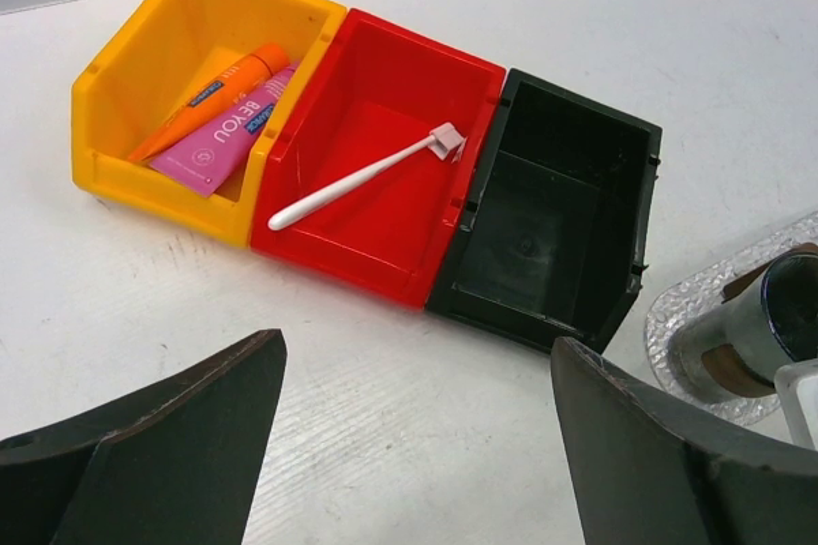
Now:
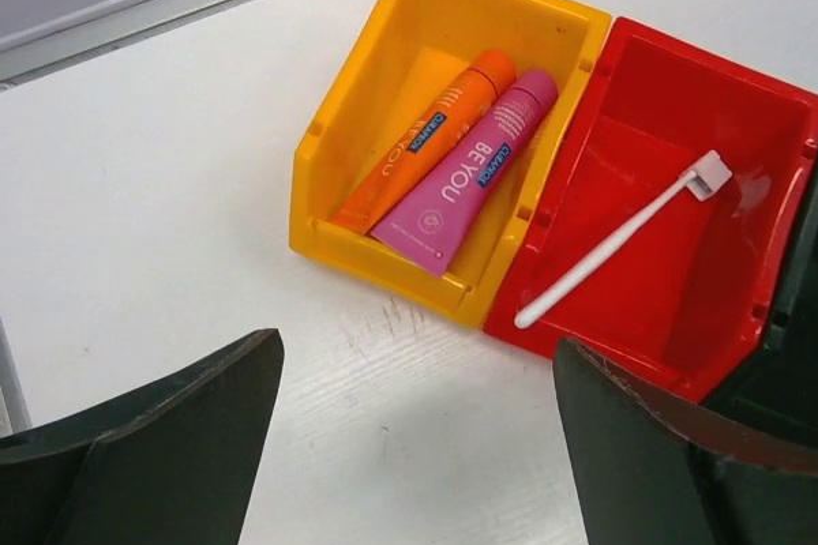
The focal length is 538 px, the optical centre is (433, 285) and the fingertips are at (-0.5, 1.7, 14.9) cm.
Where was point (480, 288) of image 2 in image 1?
[240, 202]
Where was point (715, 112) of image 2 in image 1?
[447, 96]
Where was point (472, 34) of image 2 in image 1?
[254, 33]
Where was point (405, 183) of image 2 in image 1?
[182, 128]
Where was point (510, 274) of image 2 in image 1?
[263, 186]
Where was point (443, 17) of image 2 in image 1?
[226, 14]
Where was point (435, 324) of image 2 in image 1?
[215, 253]
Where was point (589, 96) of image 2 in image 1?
[328, 57]
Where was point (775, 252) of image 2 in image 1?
[468, 162]
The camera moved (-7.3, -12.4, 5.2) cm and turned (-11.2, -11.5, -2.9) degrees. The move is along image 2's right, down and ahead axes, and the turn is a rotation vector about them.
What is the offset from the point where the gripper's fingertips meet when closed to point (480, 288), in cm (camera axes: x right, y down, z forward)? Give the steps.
Match in image 1: (240, 202)
Lens distortion: small
With the camera's turn undone = (240, 202) rotated by (11.2, 11.5, 2.9) degrees = (356, 89)
Disparity in y = 89 - 288 = -199 px
Pixels from centre = 89 - 285 = -196 px
Depth = (focal length * move down - pixels from centre * move ahead) / disparity = (538 * (-12.4) - (-196) * 5.2) / (-199) = (-6671.2 - (-1019.2)) / (-199) = -5652 / (-199) = 28.4 cm
Right of the camera = (x - centre x) * depth / focal length = (480 - 433) * 28.4 / 538 = 2.5 cm
Down from the camera = (y - centre y) * depth / focal length = (288 - 285) * 28.4 / 538 = 0.2 cm
From the fingertips = (right, down, depth) - fingertips = (2.5, 0.2, 28.4) - (-0.5, 1.7, 14.9) = (3.0, -1.5, 13.5) cm
Between the fingers? no
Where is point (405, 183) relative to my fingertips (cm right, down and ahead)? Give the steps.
Match in image 1: (182, 128)
Lens distortion: small
With the camera's turn undone = (182, 128) rotated by (11.2, 11.5, 2.9) degrees = (300, 11)
Disparity in y = 11 - 183 = -172 px
Pixels from centre = 11 - 285 = -274 px
Depth = (focal length * move down - pixels from centre * move ahead) / disparity = (538 * (-12.4) - (-274) * 5.2) / (-172) = (-6671.2 - (-1424.8)) / (-172) = -5246.4 / (-172) = 30.5 cm
Right of the camera = (x - centre x) * depth / focal length = (405 - 433) * 30.5 / 538 = -1.6 cm
Down from the camera = (y - centre y) * depth / focal length = (183 - 285) * 30.5 / 538 = -5.8 cm
From the fingertips = (right, down, depth) - fingertips = (-1.6, -5.8, 30.5) - (-0.5, 1.7, 14.9) = (-1.1, -7.5, 15.6) cm
Between the fingers? no
